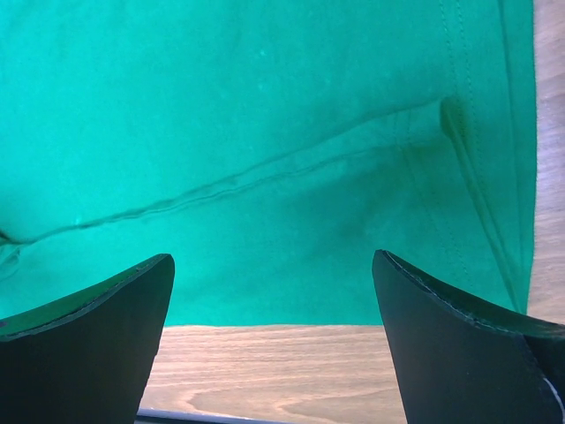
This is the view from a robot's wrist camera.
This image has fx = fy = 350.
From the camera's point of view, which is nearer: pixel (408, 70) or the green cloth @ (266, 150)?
Pretty sure it's pixel (408, 70).
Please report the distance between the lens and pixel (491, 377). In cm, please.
I'd estimate 6.4 cm.
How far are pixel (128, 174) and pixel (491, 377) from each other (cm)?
Straight line: 24.3 cm.
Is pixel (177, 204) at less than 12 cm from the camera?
no
